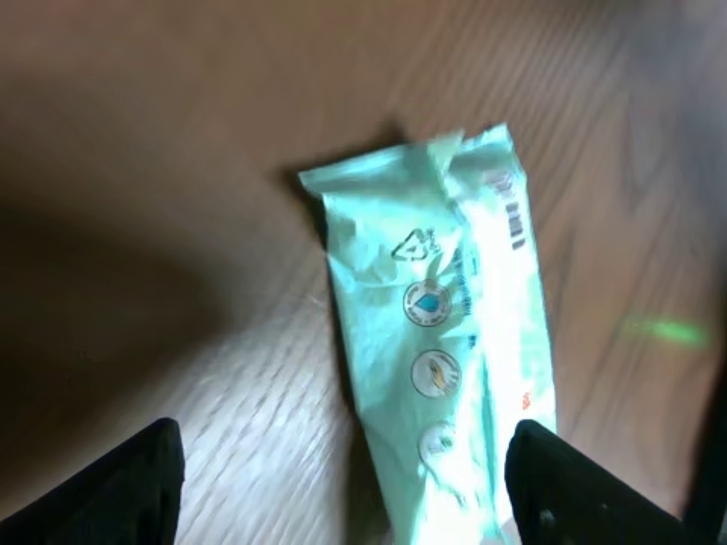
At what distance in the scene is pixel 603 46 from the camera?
22.0 centimetres

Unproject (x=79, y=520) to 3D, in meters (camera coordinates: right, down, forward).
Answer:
(-0.036, 0.031, 0.060)

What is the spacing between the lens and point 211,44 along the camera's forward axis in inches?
4.67

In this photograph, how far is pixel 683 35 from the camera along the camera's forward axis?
0.873 ft

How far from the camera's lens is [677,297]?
0.280 metres

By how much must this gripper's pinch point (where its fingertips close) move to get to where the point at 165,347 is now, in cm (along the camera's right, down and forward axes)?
(-4.2, -1.6, 2.1)

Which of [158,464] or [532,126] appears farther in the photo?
[532,126]

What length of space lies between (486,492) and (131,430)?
4.00 inches

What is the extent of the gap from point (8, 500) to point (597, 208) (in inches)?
9.14

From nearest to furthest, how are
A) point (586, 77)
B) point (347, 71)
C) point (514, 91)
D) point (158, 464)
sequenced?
1. point (158, 464)
2. point (347, 71)
3. point (514, 91)
4. point (586, 77)

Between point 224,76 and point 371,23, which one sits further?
point 371,23

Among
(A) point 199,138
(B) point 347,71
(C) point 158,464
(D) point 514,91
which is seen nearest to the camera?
(C) point 158,464

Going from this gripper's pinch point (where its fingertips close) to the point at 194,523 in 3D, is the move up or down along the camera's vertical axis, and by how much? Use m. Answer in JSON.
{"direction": "down", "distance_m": 0.030}

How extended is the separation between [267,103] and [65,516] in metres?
0.103

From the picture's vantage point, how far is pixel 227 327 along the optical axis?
0.126 metres

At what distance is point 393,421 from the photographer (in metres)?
0.141

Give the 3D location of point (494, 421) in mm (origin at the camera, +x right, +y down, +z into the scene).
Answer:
(38, 44, 146)

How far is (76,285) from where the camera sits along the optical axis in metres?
0.105

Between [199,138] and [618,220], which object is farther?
[618,220]

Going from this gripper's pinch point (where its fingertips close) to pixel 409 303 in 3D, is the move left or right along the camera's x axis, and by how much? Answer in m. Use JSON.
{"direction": "right", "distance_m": 0.018}

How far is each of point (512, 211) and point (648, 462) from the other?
202 mm

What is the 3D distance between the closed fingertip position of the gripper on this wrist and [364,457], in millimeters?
65

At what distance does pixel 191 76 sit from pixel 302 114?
0.031m

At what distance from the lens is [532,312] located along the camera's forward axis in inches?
6.39

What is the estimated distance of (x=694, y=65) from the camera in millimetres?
275

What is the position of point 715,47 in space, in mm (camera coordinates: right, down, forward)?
(202, -130, 290)
